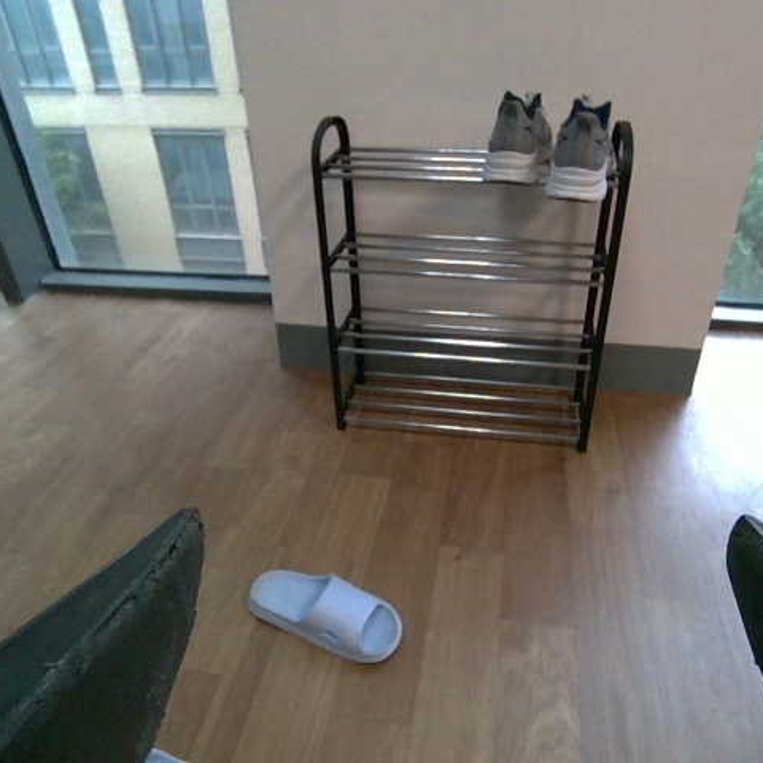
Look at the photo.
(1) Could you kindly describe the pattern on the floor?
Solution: The floor has a brown wood-grain pattern laid out in planks.
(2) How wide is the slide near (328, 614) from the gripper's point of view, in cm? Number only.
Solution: 8.3
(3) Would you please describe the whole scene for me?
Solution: A metal shoe rack with black side frames stands against a pale wall, with a pair of grey sneakers on its top tier. A light-coloured slipper lies on the wooden floor in front, and part of another light-coloured item shows at the bottom edge. Windows on either side let in daylight, and dark gripper fingers frame the lower part of the view.
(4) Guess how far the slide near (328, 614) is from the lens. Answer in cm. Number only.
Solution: 77.4
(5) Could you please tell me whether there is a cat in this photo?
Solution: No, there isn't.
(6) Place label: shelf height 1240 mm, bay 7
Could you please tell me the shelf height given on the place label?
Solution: 1240 mm
